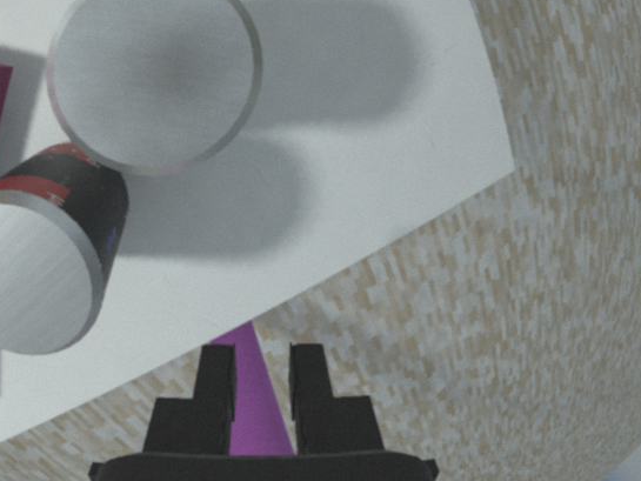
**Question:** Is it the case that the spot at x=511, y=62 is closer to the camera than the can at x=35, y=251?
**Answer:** No

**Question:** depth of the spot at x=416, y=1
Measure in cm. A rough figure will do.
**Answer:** 24cm

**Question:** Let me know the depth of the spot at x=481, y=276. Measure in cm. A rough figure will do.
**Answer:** 124cm

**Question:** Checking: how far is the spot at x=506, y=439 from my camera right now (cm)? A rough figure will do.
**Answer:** 177cm

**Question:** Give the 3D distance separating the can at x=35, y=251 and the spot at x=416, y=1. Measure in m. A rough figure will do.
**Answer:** 0.26m

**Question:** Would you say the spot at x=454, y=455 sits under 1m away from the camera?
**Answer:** No

